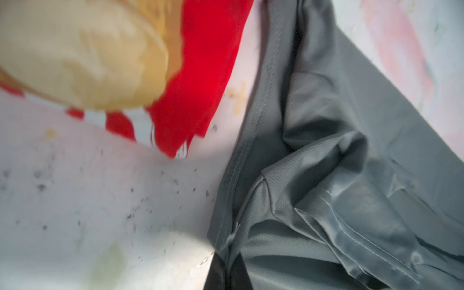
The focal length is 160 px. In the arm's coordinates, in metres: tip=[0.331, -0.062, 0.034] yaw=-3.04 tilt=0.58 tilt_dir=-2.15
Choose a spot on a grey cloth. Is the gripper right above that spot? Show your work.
Grey cloth: pixel (369, 222)
Spot straight below the gripper: (213, 235)
Gap right in the image ~ 0.163 m
Gap up in the image ~ -0.014 m (as if seen from straight overhead; perspective puts the point's pixel above the landing spot)
Image right, in the arm's axes = (cos(yaw), sin(yaw)) = (cos(-3.04), sin(-3.04)) = (-0.995, -0.101)
Image up, in the arm's axes = (-sin(yaw), cos(yaw)) = (0.101, -0.995)
Move = gap right * image right + gap up * image up = 0.163 * (-0.995, -0.101) + (-0.014) * (0.101, -0.995) = (-0.164, -0.003) m
Goal = tip + move = (0.331, -0.062) + (-0.164, -0.003) = (0.167, -0.065) m
Length of the move = sqrt((-0.164)**2 + (-0.003)**2) = 0.164 m
Lined up (within 0.02 m)? 0.164 >= 0.02, so no
